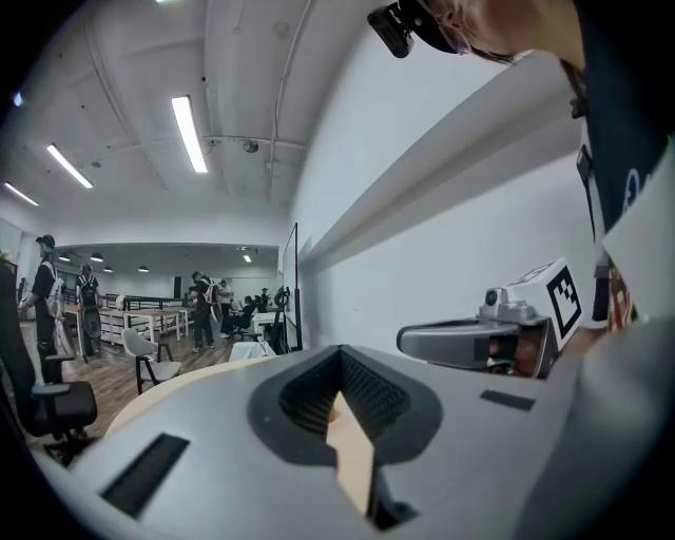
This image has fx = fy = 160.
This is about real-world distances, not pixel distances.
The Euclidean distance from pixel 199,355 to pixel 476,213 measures 380 centimeters.
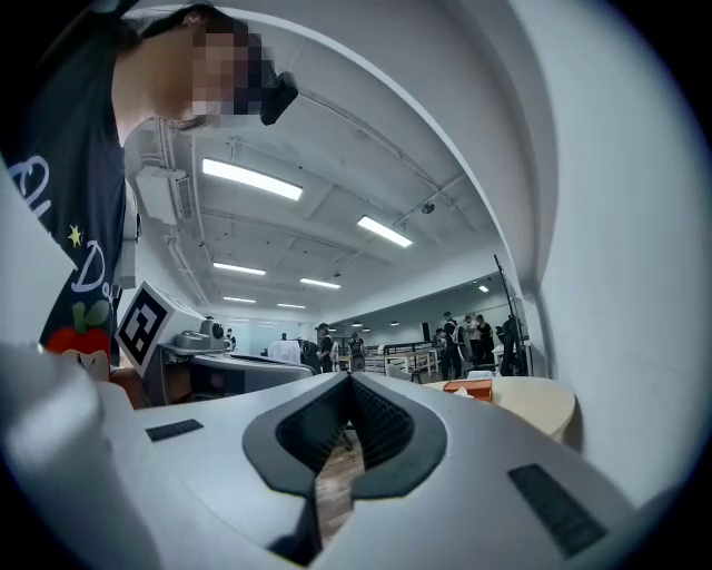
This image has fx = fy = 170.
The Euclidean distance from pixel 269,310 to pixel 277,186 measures 467 centimeters.
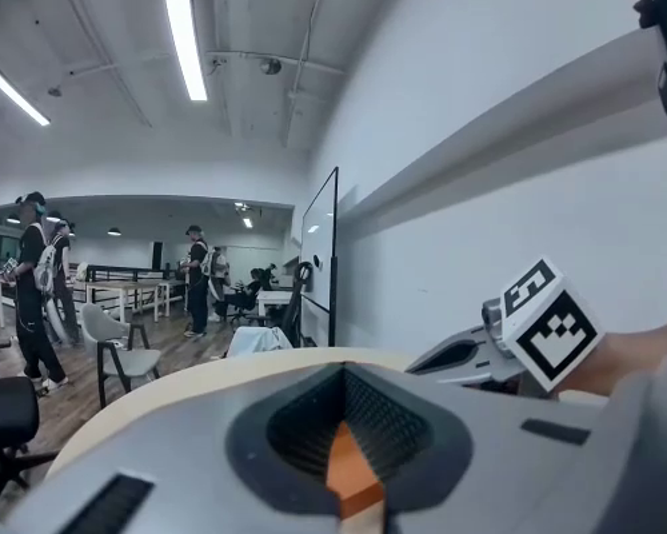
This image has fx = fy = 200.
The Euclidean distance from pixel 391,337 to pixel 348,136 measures 146 centimeters.
